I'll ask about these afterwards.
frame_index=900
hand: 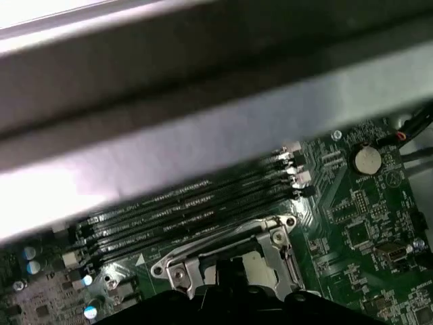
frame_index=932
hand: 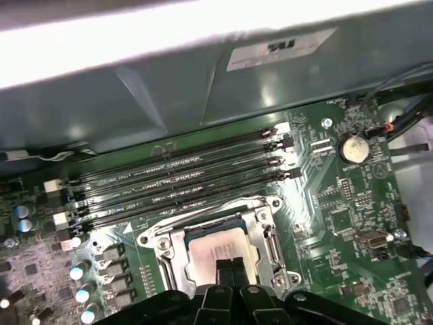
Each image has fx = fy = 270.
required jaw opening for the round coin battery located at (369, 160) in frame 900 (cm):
2.0
